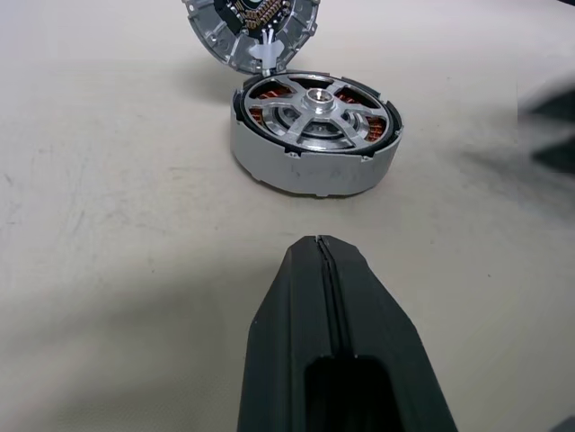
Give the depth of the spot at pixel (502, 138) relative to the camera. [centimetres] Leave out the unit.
24.2
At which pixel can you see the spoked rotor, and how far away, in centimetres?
(315, 103), 19.3 cm
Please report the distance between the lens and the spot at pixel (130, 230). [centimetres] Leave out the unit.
14.7
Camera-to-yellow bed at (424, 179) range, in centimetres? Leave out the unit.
Not visible.
